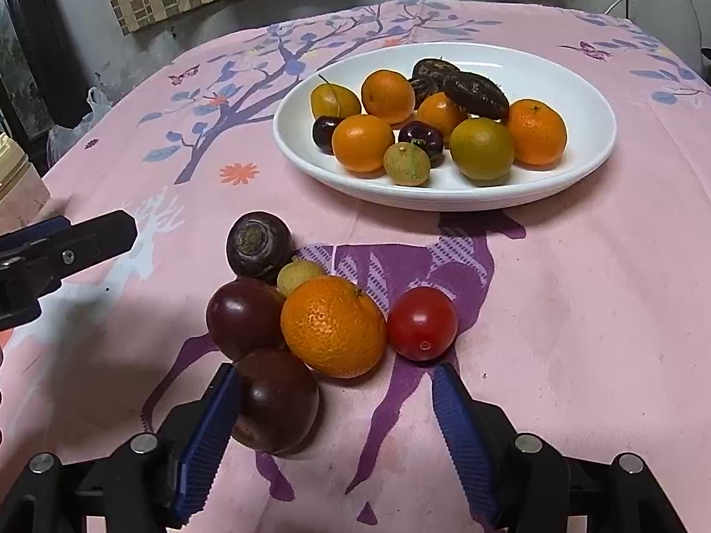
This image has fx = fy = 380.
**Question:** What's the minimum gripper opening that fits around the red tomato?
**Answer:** about 2.8 centimetres

